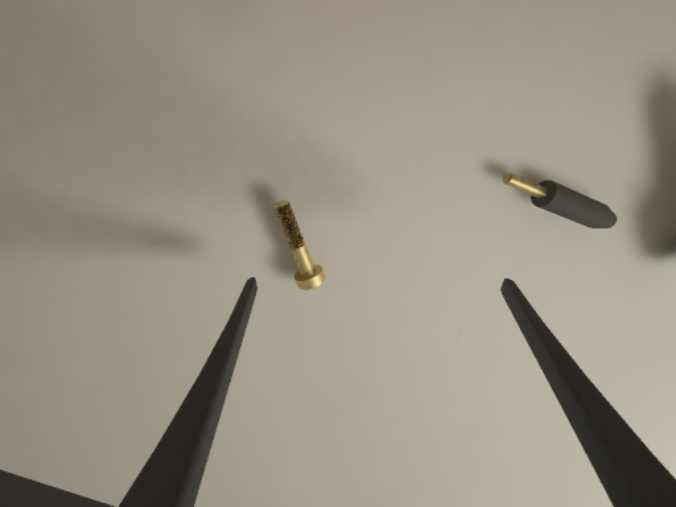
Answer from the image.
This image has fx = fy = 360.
What depth would a depth sensor at the camera report for the bolt at (296, 242)? Measure in cm.
10.7

Which one's further back, the point at (110, 217) or the plug at (564, 202)?
plug at (564, 202)

Which is the closer of the two, the point at (281, 82) or the point at (646, 61)?
point at (281, 82)

am i right that the point at (538, 452) is further from camera than the point at (324, 64)
yes

How much distance separates the camera from the point at (41, 73)? Measure in cm.
8.3

distance camera the point at (306, 236)
Measure in cm.
11.4

Estimate, in the real 3D scene, the distance from the plug at (564, 202) to the bolt at (296, 242). Measure in cm.
9.4

